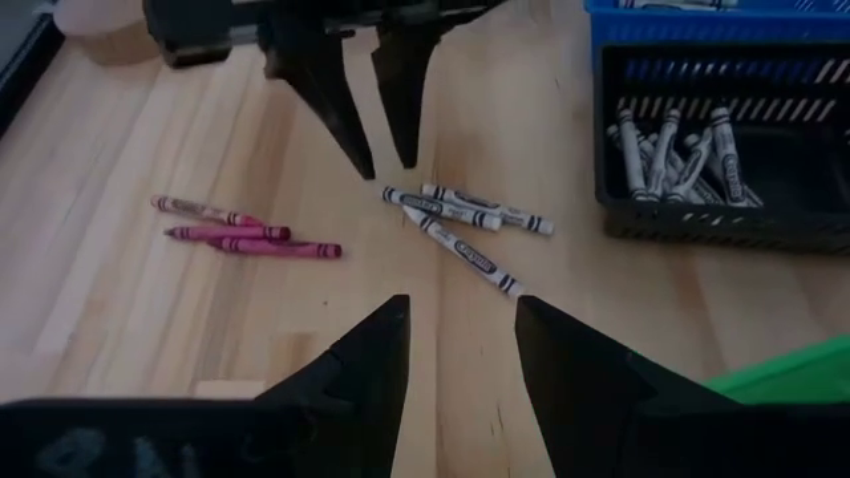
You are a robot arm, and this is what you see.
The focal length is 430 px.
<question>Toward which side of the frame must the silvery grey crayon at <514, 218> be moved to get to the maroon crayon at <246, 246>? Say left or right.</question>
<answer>left</answer>
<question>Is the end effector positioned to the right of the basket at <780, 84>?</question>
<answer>no</answer>
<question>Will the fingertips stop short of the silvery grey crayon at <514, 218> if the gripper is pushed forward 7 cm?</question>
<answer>yes</answer>
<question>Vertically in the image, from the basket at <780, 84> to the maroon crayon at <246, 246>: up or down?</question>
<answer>down</answer>
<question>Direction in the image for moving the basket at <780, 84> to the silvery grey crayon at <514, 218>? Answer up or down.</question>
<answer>down</answer>
